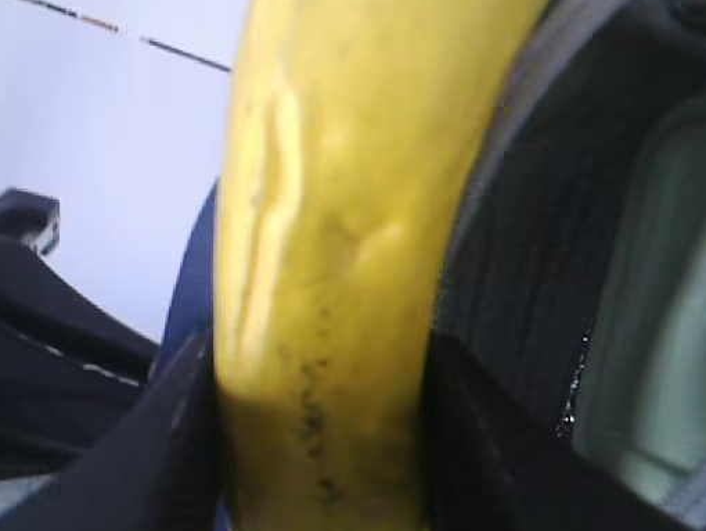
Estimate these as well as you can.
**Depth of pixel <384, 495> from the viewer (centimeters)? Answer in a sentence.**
Pixel <384, 495> is at a depth of 10.3cm.

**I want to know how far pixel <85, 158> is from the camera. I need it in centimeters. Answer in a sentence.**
The depth at pixel <85, 158> is 53.0cm.

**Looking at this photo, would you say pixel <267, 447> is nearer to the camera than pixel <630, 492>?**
no

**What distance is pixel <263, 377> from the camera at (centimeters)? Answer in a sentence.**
Pixel <263, 377> is at a depth of 9.4cm.

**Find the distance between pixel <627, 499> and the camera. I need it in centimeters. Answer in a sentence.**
The camera sees pixel <627, 499> at a depth of 7.3cm.

